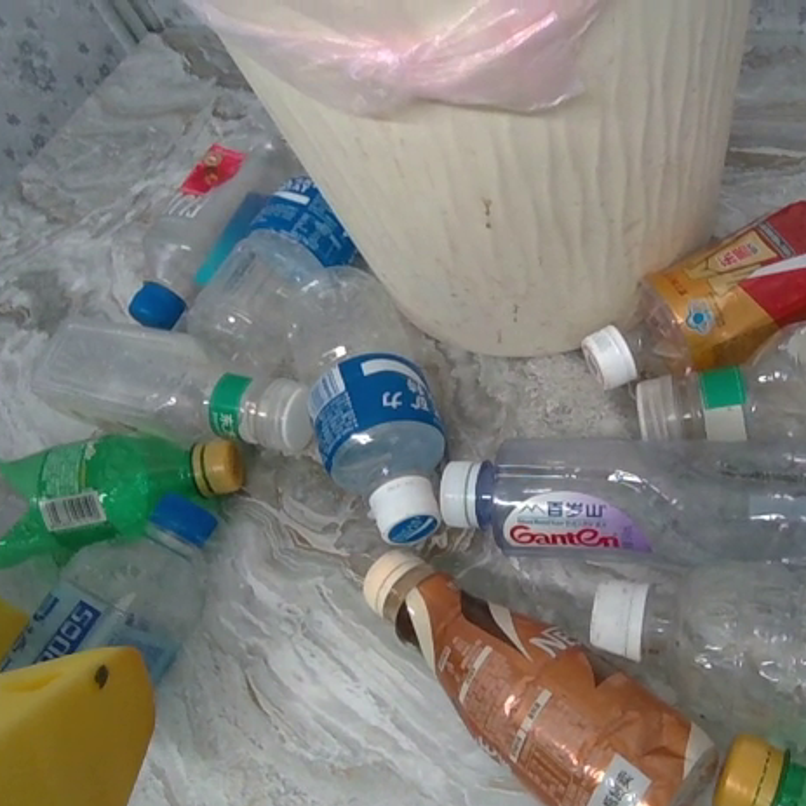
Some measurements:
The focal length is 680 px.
Q1. If air were blown at the blue-labelled bottle at (136, 592) from the photo's middle outward, which way would the blue-labelled bottle at (136, 592) be pushed, left or right?
A. left
B. right
A1. A

Q2. Which side of centre, left or right, is the only one the blue-labelled bottle at (136, 592) is absent from?
A. right
B. left
A2. A

Q3. If the robot grabbed at the view's centre and missed the green bottle at (94, 491), which way should the next attempt move, left or right?
A. right
B. left
A3. B

